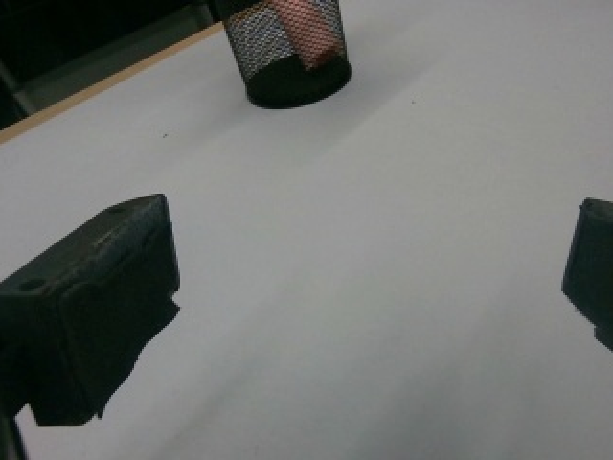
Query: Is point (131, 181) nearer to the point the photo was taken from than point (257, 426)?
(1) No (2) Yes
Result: 1
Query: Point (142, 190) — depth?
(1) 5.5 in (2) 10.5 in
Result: 2
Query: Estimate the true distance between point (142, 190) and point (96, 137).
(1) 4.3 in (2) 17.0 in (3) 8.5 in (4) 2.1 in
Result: 1
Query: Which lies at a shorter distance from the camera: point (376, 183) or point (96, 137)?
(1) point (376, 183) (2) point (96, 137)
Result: 1
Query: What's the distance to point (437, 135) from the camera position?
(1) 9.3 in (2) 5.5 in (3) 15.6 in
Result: 1
